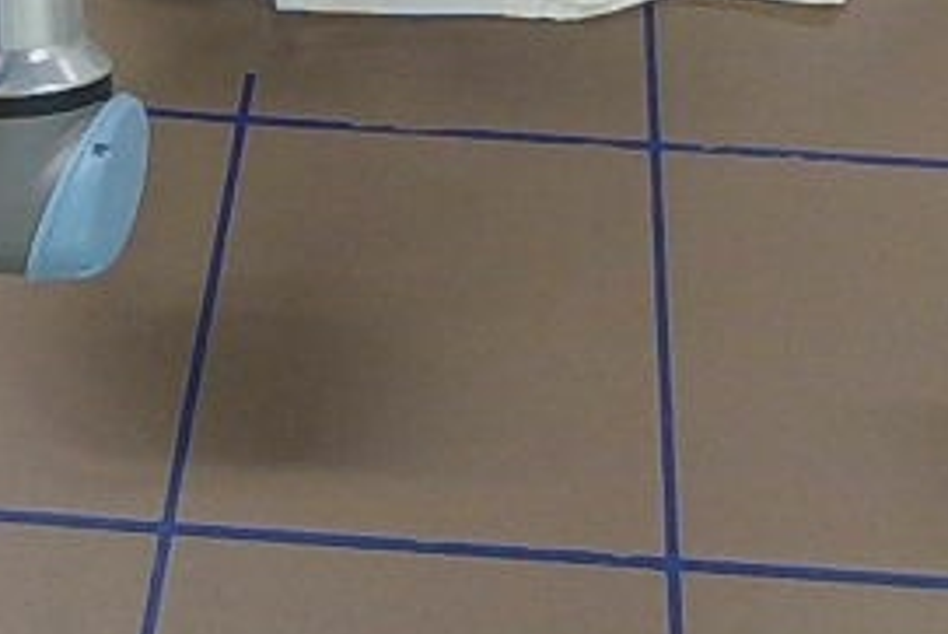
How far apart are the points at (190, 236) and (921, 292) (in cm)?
65.8
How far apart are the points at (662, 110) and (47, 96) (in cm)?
69.1
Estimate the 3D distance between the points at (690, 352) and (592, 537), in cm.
19.2
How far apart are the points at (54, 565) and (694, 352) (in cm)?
55.5
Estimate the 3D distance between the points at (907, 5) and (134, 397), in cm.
87.2
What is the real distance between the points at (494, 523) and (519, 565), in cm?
3.8
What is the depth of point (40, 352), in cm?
111.1
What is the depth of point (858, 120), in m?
1.258
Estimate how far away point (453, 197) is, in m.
1.202
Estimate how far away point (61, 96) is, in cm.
74.4
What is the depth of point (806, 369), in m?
1.104
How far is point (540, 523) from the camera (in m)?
1.028
